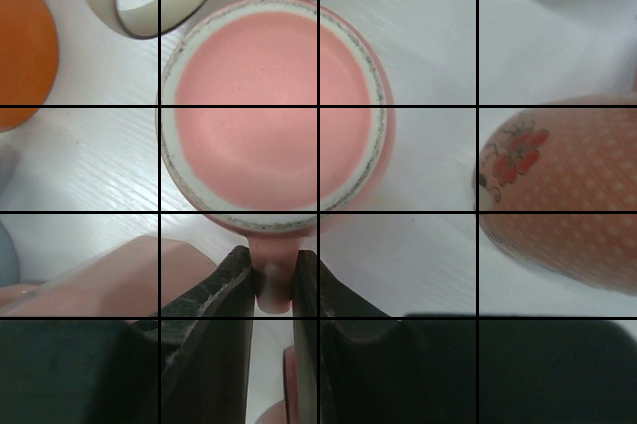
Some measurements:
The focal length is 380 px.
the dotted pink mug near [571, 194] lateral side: right
